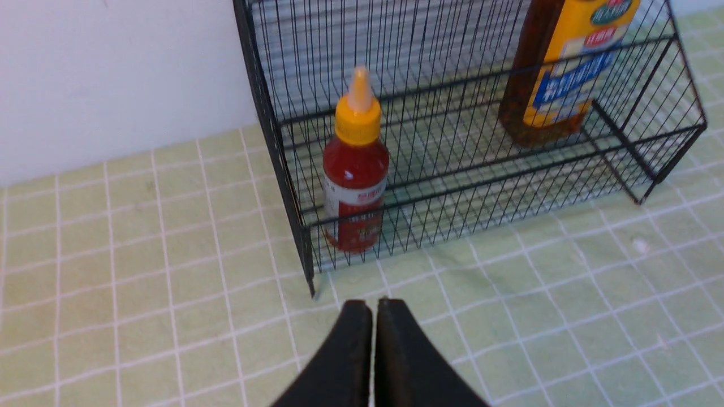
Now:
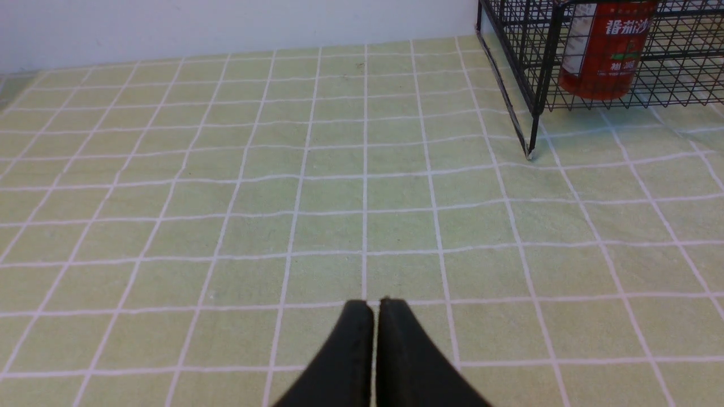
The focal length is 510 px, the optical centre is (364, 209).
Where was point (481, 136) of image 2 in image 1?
[273, 276]
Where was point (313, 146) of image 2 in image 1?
[121, 318]
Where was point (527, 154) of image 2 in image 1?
[312, 293]
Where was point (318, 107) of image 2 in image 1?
[118, 260]
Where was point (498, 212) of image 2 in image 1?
[292, 370]
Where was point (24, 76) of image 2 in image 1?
out of view
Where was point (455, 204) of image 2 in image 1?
[257, 368]
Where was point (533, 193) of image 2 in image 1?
[318, 339]
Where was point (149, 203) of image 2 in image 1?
out of view
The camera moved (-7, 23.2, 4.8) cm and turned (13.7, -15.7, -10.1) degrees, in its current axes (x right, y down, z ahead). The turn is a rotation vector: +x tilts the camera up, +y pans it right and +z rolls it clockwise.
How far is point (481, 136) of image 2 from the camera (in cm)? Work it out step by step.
In image 1: (273, 276)
Lens distortion: small
With the camera's turn undone = (273, 276) rotated by (-13.7, 15.7, 10.1) degrees = (391, 399)
Parallax in y = 399 - 136 = 263 px
Pixels from centre = 399 - 209 = 190 px
Depth = (focal length * move down - pixels from centre * move ahead) / parallax = (510 * 23.2 - 190 * 4.8) / 263 = (11832 - 912) / 263 = 10920 / 263 = 41.5 cm
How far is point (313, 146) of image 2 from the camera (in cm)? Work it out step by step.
In image 1: (121, 318)
Lens distortion: small
With the camera's turn undone = (121, 318) rotated by (-13.7, 15.7, 10.1) degrees = (240, 405)
Parallax in y = 405 - 146 = 259 px
Pixels from centre = 405 - 209 = 196 px
Depth = (focal length * move down - pixels from centre * move ahead) / parallax = (510 * 23.2 - 196 * 4.8) / 259 = (11832 - 940.8) / 259 = 10891.2 / 259 = 42.1 cm
